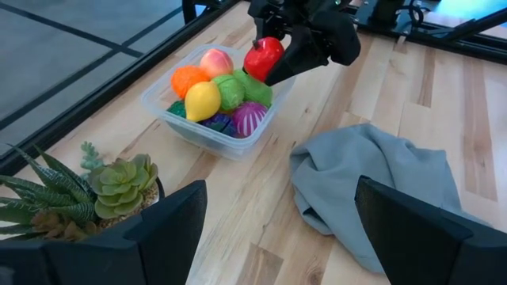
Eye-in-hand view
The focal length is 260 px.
> If a vertical line is drawn on the image halfway between the potted succulent seen at column 94, row 190 and the red toy apple seen at column 264, row 58, is the red toy apple seen at column 264, row 58 to its right or left?
Right
> Is the gripper's right side, from the camera's view, the side facing the potted succulent seen at column 94, row 190?
No
> If you index the photo as a matrix with rows counted from the top, does the potted succulent seen at column 94, row 190 sit in an earlier row than the red toy apple seen at column 264, row 58?
No
